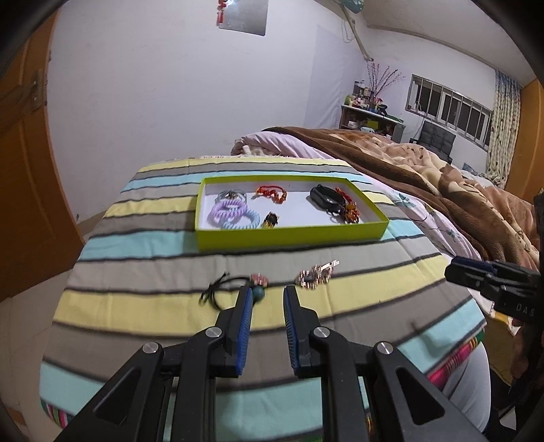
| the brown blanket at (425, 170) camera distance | 73 cm. |
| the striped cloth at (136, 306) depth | 18 cm. |
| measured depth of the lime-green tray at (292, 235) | 26 cm. |
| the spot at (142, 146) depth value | 101 cm. |
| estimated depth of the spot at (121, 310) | 17 cm. |
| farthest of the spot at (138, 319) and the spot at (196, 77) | The spot at (196, 77). |
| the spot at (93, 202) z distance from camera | 94 cm. |
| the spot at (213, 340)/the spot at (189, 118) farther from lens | The spot at (189, 118). |
